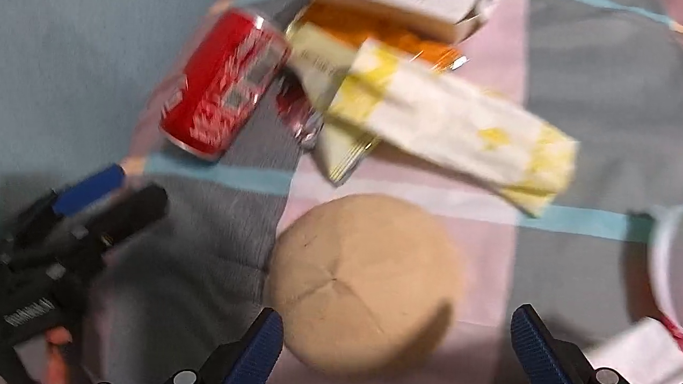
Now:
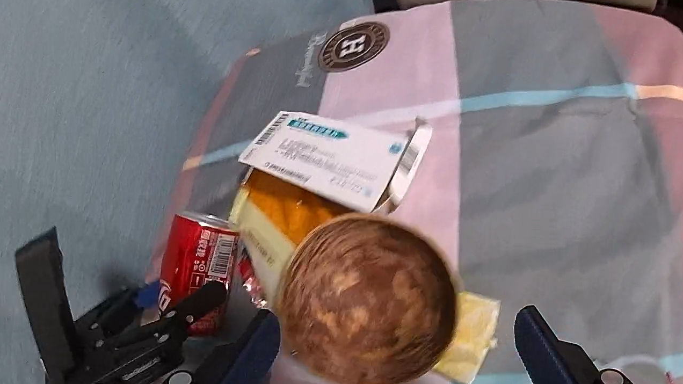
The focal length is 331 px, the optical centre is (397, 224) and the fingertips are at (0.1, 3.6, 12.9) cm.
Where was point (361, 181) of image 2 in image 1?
[441, 2]
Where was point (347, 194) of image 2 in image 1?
[428, 7]
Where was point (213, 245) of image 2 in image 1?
[258, 50]
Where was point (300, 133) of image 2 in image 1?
out of view
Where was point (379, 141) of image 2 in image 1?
out of view
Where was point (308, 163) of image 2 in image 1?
out of view
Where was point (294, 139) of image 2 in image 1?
out of view
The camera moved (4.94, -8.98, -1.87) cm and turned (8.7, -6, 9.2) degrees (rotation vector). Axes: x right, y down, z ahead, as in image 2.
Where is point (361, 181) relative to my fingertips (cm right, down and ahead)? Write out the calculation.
Match in image 1: (441, 2)
Lens distortion: too large to triangulate
Depth: about 20.4 cm
Right of the camera = (x - centre x) * depth / focal length = (361 - 397) * 20.4 / 331 = -2.2 cm
Down from the camera = (y - centre y) * depth / focal length = (181 - 224) * 20.4 / 331 = -2.7 cm
Offset = (right, down, depth) - fingertips = (-2.2, -2.7, 20.4) - (0.1, 3.6, 12.9) = (-2.3, -6.3, 7.5) cm
Between the fingers? no
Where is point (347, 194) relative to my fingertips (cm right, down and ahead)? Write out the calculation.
Match in image 1: (428, 7)
Lens distortion: too large to triangulate
Depth: about 19.9 cm
Right of the camera = (x - centre x) * depth / focal length = (347 - 397) * 19.9 / 331 = -3.0 cm
Down from the camera = (y - centre y) * depth / focal length = (194 - 224) * 19.9 / 331 = -1.8 cm
Offset = (right, down, depth) - fingertips = (-3.0, -1.8, 19.9) - (0.1, 3.6, 12.9) = (-3.1, -5.4, 7.0) cm
Between the fingers? no
